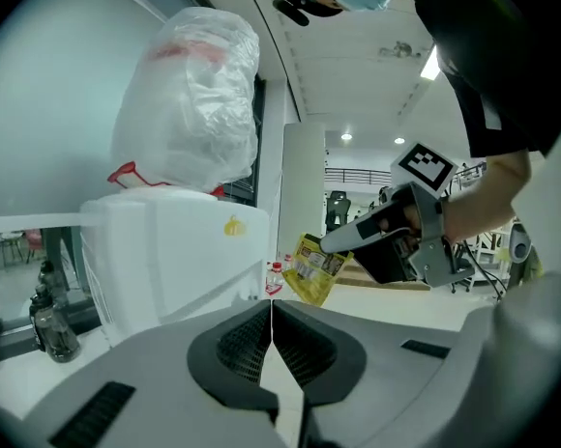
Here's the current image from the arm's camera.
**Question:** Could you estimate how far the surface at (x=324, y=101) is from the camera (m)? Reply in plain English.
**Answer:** The range from the camera to the surface at (x=324, y=101) is 2.298 metres.

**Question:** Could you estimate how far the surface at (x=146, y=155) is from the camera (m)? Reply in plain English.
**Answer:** The range from the camera to the surface at (x=146, y=155) is 0.144 metres.

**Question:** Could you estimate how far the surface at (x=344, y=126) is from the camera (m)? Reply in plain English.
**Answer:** The range from the camera to the surface at (x=344, y=126) is 2.716 metres.

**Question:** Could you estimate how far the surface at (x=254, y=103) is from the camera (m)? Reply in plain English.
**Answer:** The range from the camera to the surface at (x=254, y=103) is 1.590 metres.

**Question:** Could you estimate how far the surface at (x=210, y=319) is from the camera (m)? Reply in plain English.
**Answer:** The range from the camera to the surface at (x=210, y=319) is 0.068 metres.

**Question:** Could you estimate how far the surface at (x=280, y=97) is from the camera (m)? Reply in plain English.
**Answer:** The range from the camera to the surface at (x=280, y=97) is 1.546 metres.

